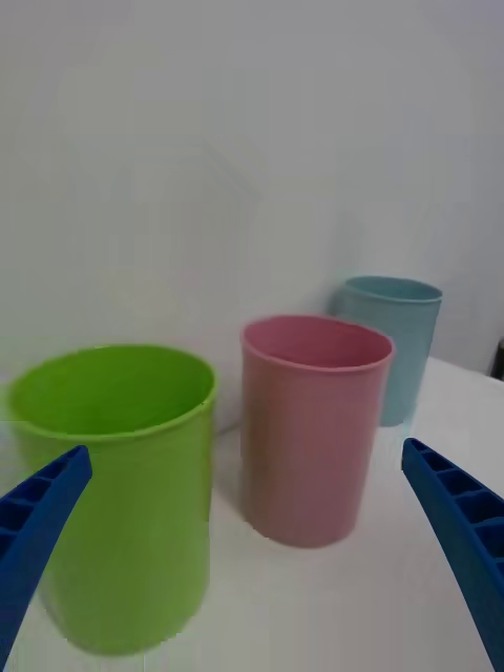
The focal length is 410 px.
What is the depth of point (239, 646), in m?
0.352
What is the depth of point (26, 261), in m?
0.401
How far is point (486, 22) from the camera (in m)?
0.809
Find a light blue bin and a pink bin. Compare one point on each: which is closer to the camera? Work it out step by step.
Light blue bin: pixel (399, 324), depth ≈ 63.4 cm
Pink bin: pixel (311, 452), depth ≈ 40.9 cm
Compare the depths: 40.9 < 63.4
Closer: pink bin
